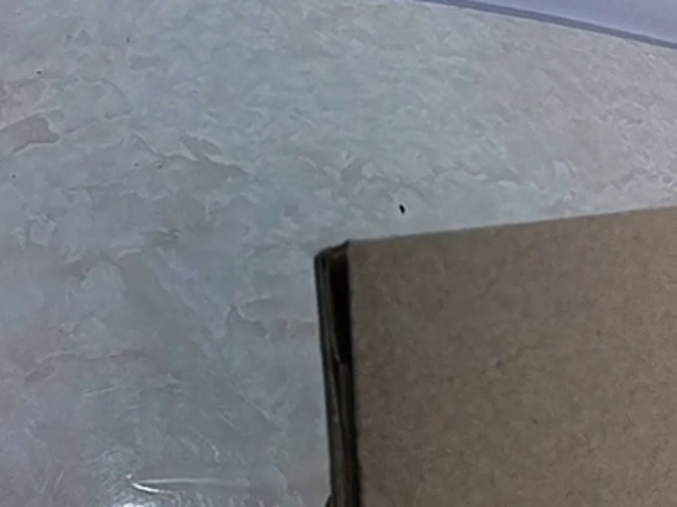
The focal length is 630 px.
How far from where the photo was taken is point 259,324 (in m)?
0.327

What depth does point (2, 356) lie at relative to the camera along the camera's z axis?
0.927ft

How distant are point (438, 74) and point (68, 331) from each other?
338mm

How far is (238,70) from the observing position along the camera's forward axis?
1.427 feet

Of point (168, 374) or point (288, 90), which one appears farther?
point (288, 90)

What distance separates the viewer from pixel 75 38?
1.375 ft

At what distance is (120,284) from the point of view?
0.321 m

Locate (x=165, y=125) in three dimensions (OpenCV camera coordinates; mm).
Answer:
(-112, -81, 390)

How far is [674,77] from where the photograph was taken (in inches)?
23.03

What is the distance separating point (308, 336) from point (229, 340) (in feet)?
0.135

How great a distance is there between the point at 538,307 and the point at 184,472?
252mm

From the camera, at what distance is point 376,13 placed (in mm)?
515

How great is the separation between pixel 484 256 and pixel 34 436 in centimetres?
27.0

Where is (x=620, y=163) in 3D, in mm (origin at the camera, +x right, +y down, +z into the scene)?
(230, -71, 476)

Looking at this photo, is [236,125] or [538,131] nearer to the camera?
[236,125]

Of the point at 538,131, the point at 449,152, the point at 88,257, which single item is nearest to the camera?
the point at 88,257

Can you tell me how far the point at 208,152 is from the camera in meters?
0.385

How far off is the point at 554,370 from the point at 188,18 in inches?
18.26

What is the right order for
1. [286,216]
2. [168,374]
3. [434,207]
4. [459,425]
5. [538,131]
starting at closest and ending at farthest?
1. [459,425]
2. [168,374]
3. [286,216]
4. [434,207]
5. [538,131]

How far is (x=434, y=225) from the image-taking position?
0.390 m

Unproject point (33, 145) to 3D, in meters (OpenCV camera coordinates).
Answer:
(-0.191, -0.064, 0.358)

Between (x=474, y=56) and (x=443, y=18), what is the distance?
0.179 ft

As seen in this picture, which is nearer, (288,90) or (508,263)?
(508,263)
